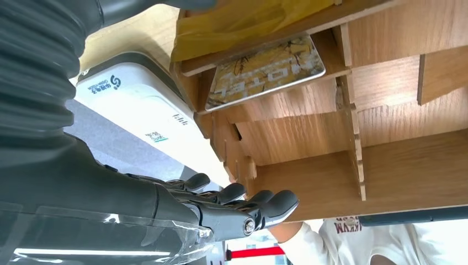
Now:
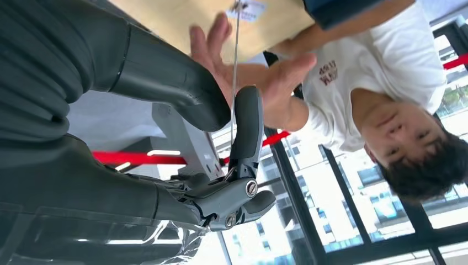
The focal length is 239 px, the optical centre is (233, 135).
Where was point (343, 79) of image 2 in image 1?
[366, 237]
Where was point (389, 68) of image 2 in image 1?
[424, 254]
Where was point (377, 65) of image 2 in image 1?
[409, 240]
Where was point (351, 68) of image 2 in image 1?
[379, 230]
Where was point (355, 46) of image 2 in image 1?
hidden
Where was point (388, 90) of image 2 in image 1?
out of view
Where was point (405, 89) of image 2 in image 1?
out of view
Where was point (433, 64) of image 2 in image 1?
out of view
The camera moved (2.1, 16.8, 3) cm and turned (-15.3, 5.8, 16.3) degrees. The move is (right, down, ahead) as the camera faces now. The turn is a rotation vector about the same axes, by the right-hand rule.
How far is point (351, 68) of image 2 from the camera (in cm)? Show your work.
Match in image 1: (379, 230)
Lens distortion: small
With the camera's turn undone = (379, 230) rotated by (15.3, -5.8, -16.3) degrees = (352, 123)
Parallax in y = 123 - 68 = 55 px
Pixels from centre = 123 - 135 = -12 px
Depth = (focal length * move down - pixels from centre * move ahead) / parallax = (239 * 16.8 - (-12) * 3) / 55 = (4015.2 - (-36)) / 55 = 4051.2 / 55 = 73.7 cm
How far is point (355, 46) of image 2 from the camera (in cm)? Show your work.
Match in image 1: hidden, so can't triangulate
Depth: about 71.0 cm
